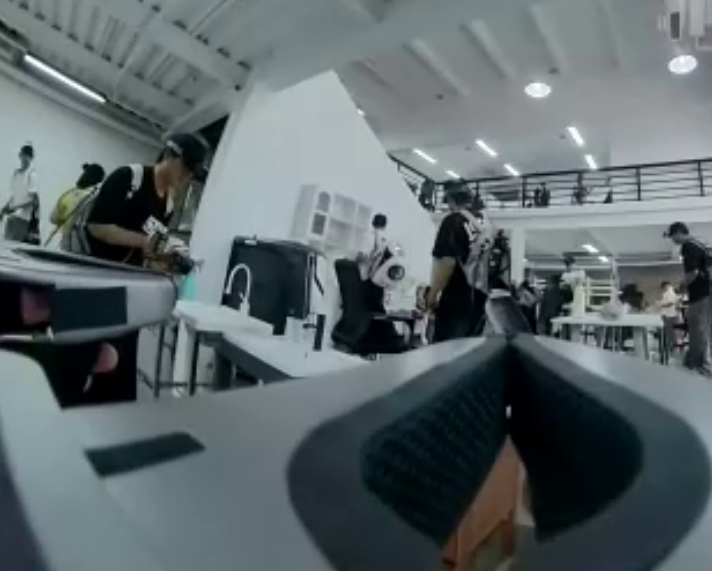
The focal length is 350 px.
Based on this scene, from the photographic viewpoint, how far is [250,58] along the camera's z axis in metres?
3.120

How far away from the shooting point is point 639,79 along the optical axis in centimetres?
409.1

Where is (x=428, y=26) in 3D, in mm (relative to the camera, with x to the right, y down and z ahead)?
(324, -1536, 1722)

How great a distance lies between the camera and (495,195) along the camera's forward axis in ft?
21.020

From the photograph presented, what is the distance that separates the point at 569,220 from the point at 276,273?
17.173 ft

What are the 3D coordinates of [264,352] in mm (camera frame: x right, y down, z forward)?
(-429, 316, 1815)

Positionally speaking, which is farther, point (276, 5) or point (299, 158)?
point (299, 158)

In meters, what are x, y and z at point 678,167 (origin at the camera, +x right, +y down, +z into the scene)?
(5.446, -1.724, 4.042)

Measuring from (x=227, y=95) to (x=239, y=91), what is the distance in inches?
7.34

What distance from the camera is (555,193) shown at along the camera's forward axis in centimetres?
570.1

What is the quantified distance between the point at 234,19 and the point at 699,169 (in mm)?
6993

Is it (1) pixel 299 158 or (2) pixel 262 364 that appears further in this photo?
(1) pixel 299 158

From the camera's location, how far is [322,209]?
181.61 inches

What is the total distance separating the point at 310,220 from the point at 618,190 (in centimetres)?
520.6

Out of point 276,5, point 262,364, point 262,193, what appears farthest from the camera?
point 262,193

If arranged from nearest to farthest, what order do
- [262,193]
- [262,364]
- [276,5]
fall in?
[262,364] → [276,5] → [262,193]

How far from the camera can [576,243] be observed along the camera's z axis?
19.201 ft

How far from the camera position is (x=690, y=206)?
402.8cm

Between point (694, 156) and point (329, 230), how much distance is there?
6231 millimetres

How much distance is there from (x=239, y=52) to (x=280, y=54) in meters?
0.514

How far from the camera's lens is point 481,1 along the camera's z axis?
1377 millimetres

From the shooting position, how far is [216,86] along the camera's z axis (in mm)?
3743

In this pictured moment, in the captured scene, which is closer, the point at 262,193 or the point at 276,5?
the point at 276,5
